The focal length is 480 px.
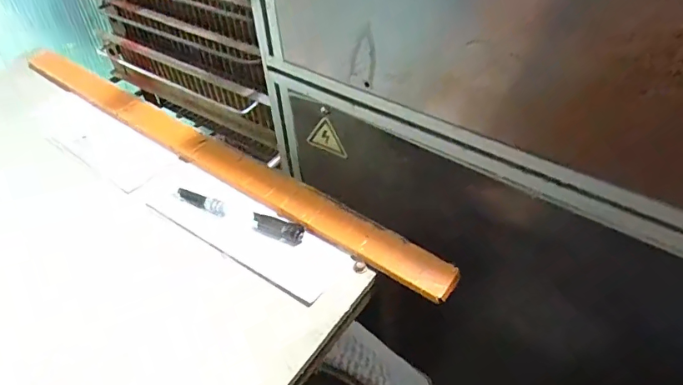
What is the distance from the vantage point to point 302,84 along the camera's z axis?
46.0cm

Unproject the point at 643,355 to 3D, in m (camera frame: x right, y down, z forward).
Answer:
(0.288, 0.155, 0.459)

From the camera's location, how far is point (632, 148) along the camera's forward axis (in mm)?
369

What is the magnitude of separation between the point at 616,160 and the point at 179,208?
38.5cm

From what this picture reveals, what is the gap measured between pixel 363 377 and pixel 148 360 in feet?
0.911

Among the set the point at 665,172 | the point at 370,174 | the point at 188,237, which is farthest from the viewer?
the point at 370,174

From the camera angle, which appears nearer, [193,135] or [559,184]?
[559,184]

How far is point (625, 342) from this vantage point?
1.529ft

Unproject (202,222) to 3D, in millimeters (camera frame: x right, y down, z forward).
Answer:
(-128, 27, 443)

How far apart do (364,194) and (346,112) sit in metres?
0.110

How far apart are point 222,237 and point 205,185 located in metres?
0.067

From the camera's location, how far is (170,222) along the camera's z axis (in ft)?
1.470

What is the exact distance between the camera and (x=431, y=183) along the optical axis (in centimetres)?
45.2

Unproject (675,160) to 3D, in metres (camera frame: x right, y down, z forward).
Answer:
(0.232, -0.022, 0.334)

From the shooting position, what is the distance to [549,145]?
0.462 m

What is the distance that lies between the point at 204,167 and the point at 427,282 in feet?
0.835

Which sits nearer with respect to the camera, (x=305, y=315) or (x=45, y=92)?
(x=305, y=315)

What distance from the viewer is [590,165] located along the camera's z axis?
42.7 centimetres

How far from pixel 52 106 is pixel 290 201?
0.443 metres

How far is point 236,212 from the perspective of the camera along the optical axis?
1.450ft

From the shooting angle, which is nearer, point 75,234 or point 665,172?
point 665,172

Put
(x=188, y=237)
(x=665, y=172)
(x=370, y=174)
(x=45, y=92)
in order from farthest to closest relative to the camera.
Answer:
(x=45, y=92) → (x=370, y=174) → (x=188, y=237) → (x=665, y=172)

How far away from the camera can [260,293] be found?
39.3 cm
